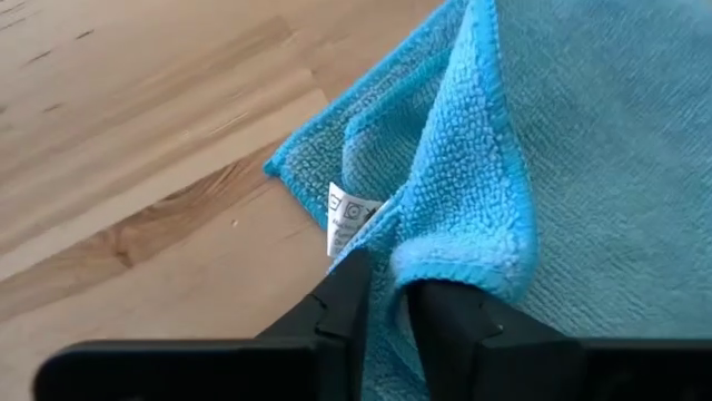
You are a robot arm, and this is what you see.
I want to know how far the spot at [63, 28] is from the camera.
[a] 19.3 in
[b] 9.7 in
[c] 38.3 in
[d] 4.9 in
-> d
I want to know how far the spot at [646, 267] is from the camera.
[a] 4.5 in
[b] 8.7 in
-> a
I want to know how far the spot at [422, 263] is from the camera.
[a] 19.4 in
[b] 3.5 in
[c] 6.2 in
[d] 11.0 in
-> b
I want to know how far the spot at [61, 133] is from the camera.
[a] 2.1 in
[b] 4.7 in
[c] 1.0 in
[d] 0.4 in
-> b
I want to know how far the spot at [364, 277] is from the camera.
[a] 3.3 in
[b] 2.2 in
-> a
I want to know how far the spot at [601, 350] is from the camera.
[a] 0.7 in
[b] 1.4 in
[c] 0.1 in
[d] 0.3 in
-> b
